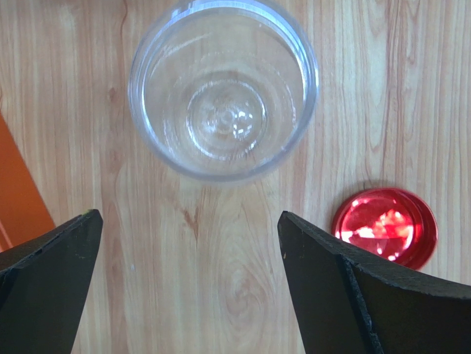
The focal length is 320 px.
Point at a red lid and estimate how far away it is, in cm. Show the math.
Location: (383, 221)
Opposite edges: (344, 202), (436, 242)
Size in pixels = √((436 - 344)² + (242 - 202)²) = 100 px
Physical size ≈ 6.4 cm
Depth = focal length · physical size / size in pixels = 320 · 6.4 / 100 = 20.5 cm
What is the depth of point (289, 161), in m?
0.227
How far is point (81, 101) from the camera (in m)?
0.241
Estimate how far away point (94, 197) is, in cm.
24.8
